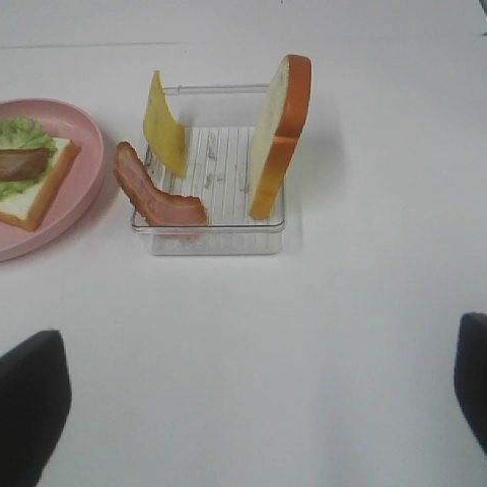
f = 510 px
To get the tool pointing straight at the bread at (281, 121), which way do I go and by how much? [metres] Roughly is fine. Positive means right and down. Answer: (+0.03, -0.01)
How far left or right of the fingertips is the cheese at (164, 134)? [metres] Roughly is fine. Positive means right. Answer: -0.08
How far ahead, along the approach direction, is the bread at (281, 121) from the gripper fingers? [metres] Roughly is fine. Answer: 0.30
